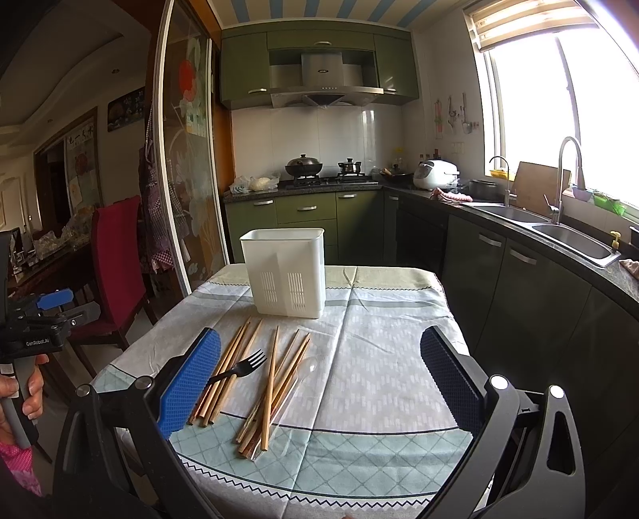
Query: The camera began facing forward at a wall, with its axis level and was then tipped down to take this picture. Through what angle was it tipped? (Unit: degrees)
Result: 22
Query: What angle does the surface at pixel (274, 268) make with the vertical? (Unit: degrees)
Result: 3
